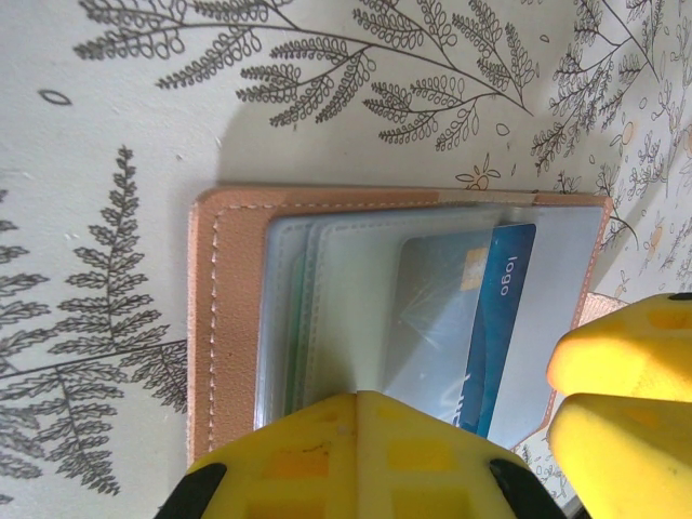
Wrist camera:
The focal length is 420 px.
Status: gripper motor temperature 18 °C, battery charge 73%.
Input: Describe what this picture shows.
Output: An open card holder with clear plastic sleeves and a blue card lies on a white surface printed with leafy branches, with yellow gripper fingers at the edge of the view.
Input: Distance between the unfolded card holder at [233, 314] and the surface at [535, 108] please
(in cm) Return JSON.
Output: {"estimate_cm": 10.3}
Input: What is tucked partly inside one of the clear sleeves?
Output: A blue card
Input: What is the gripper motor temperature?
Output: The gripper motor temperature is 18 °C.
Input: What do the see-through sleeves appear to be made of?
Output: They appear to be made of clear plastic.
